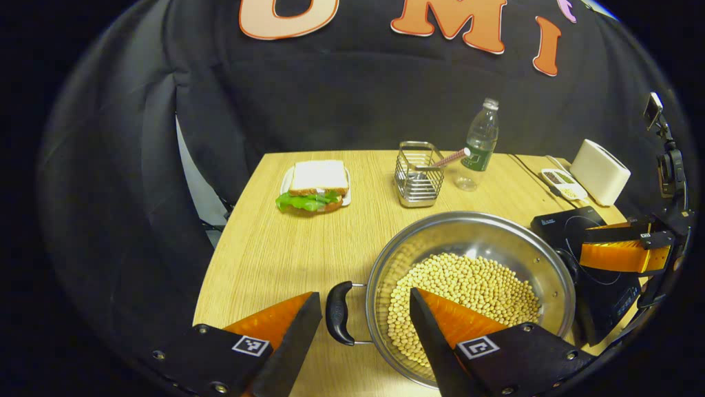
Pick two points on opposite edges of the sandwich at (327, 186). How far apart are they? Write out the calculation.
Actual span ≈ 10.4 cm
Edge pixels: (290, 186), (348, 186)
Span in the image = 348 - 290 = 58 px
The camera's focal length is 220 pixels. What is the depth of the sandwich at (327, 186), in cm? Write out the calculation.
Distance = focal length · actual span / span in the image = 220 · 10.4 / 58 = 39.4 cm
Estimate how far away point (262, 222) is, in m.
0.36
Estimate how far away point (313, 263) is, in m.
0.30
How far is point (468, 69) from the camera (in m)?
0.47
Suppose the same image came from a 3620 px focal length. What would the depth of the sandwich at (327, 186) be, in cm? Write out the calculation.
Distance = focal length · actual span / span in the image = 3620 · 10.4 / 58 = 649.1 cm
